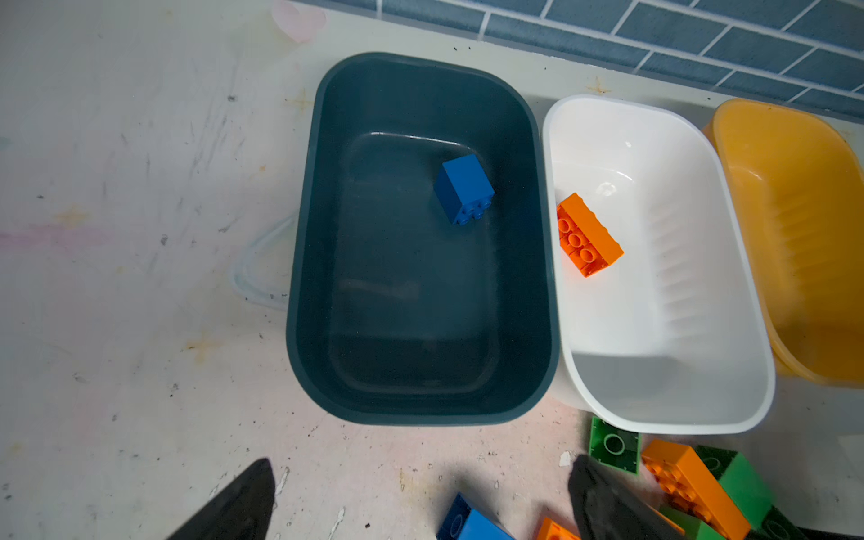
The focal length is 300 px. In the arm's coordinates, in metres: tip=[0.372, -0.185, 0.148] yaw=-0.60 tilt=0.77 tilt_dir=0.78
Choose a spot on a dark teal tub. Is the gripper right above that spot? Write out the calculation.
Dark teal tub: at (424, 312)
Going straight down, the gripper lands at: (382, 424)
Gap right in the picture ≈ 0.031 m
Gap up in the picture ≈ 0.078 m
Picture right, in the arm's axes = (cos(yaw), sin(yaw)) = (cos(-0.60), sin(-0.60)) = (0.825, -0.565)
Picture up, in the arm's axes = (-sin(yaw), cos(yaw)) = (0.565, 0.825)
Move = gap right × picture right + gap up × picture up = 0.031 × (0.825, -0.565) + 0.078 × (0.565, 0.825) = (0.070, 0.047) m
Goal = tip + move = (0.372, -0.185) + (0.070, 0.047) = (0.442, -0.138) m
Distance to move = √(0.070² + 0.047²) = 0.084 m
Lined up (within 0.02 m)? 0.084 ≥ 0.02, so no
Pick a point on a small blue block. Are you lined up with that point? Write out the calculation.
Small blue block: at (463, 188)
Going straight down, the gripper lands at: (382, 424)
Gap right in the picture ≈ 0.058 m
Gap up in the picture ≈ 0.169 m
Picture right, in the arm's axes = (cos(yaw), sin(yaw)) = (cos(-0.60), sin(-0.60)) = (0.825, -0.565)
Picture up, in the arm's axes = (-sin(yaw), cos(yaw)) = (0.565, 0.825)
Move = gap right × picture right + gap up × picture up = 0.058 × (0.825, -0.565) + 0.169 × (0.565, 0.825) = (0.143, 0.107) m
Goal = tip + move = (0.372, -0.185) + (0.143, 0.107) = (0.515, -0.078) m
Distance to move = √(0.143² + 0.107²) = 0.179 m
Lined up (within 0.02 m)? 0.179 ≥ 0.02, so no
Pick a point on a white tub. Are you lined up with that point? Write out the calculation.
White tub: at (667, 362)
Going straight down, the gripper lands at: (382, 424)
Gap right in the picture ≈ 0.251 m
Gap up in the picture ≈ 0.043 m
Picture right, in the arm's axes = (cos(yaw), sin(yaw)) = (cos(-0.60), sin(-0.60)) = (0.825, -0.565)
Picture up, in the arm's axes = (-sin(yaw), cos(yaw)) = (0.565, 0.825)
Move = gap right × picture right + gap up × picture up = 0.251 × (0.825, -0.565) + 0.043 × (0.565, 0.825) = (0.231, -0.106) m
Goal = tip + move = (0.372, -0.185) + (0.231, -0.106) = (0.603, -0.291) m
Distance to move = √(0.231² + (-0.106)²) = 0.254 m
Lined up (within 0.02 m)? 0.254 ≥ 0.02, so no
